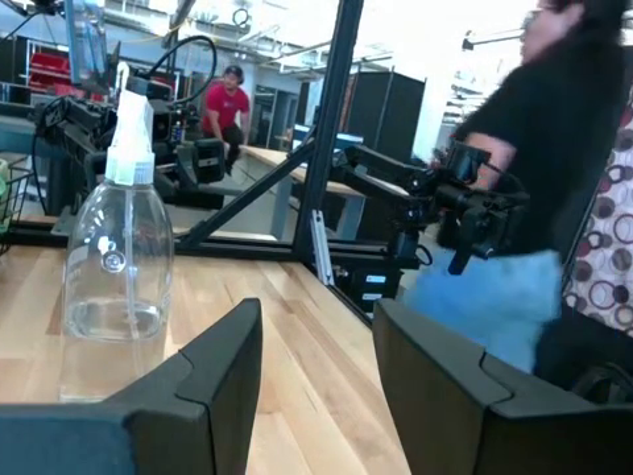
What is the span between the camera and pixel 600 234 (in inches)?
88.08

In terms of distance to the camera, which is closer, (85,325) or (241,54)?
(85,325)

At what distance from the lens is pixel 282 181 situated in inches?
30.75

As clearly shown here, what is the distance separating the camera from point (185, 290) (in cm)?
60.5

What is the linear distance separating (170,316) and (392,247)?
57.7cm

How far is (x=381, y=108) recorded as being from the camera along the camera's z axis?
140.35 inches

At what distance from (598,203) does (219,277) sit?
2.24 m

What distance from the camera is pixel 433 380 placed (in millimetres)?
75

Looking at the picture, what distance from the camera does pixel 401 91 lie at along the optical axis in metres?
3.73

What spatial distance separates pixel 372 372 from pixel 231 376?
45.7 cm

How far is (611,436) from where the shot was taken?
41 millimetres

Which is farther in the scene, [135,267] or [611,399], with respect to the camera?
[611,399]

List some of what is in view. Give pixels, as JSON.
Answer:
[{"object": "red shirt", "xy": [228, 102]}]

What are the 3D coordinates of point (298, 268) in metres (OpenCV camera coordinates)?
(-0.035, 0.059, 0.812)

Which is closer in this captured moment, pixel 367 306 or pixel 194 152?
pixel 194 152

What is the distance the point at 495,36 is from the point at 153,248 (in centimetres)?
535.4

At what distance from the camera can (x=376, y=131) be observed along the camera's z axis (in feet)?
11.57

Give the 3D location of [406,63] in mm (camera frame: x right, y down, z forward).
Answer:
(972, -1886, 4746)
